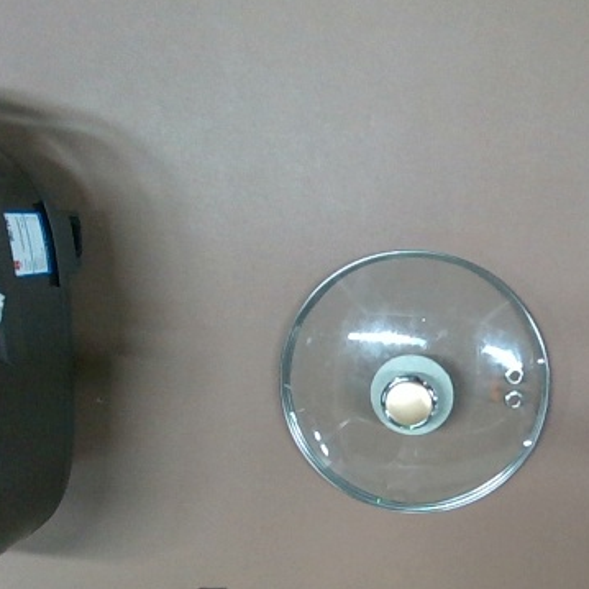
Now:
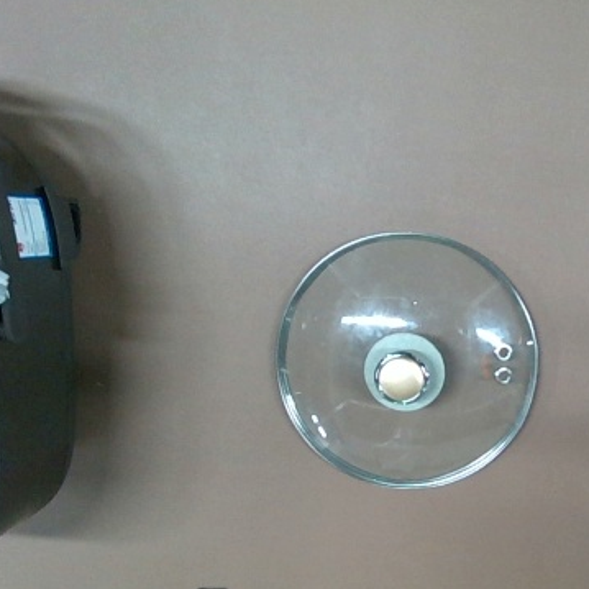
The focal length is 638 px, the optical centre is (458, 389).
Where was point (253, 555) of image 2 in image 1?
[254, 575]
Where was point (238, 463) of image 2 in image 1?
[240, 482]
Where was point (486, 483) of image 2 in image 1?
[493, 506]
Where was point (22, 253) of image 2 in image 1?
[18, 271]
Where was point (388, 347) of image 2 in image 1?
[395, 369]
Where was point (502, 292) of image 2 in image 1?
[513, 312]
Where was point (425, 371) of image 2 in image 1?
[433, 395]
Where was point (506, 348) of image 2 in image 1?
[516, 371]
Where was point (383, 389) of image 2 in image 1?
[389, 413]
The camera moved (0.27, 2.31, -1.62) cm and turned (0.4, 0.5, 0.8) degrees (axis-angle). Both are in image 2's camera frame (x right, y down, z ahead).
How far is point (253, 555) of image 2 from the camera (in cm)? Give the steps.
Same point in image 1: (254, 575)
Lens distortion: small
Without the rotation = (254, 575) rotated by (-0.4, -0.5, -0.8) degrees = (250, 583)
Disparity in y = 583 - 555 = 28 px
Pixels from centre = 583 - 389 = 194 px
Depth = (focal length * move down - pixels from centre * move ahead) / disparity = (638 * 2.31 - 194 * (-1.62)) / 28 = (1473.78 - (-314.28)) / 28 = 1788.06 / 28 = 63.9 cm
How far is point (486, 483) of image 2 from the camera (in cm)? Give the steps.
Same point in image 1: (493, 506)
Lens distortion: small
Without the rotation = (493, 506) rotated by (-0.4, -0.5, -0.8) degrees = (489, 510)
Disparity in y = 510 - 483 = 27 px
Pixels from centre = 510 - 389 = 121 px
Depth = (focal length * move down - pixels from centre * move ahead) / disparity = (638 * 2.31 - 121 * (-1.62)) / 27 = (1473.78 - (-196.02)) / 27 = 1669.8 / 27 = 61.8 cm
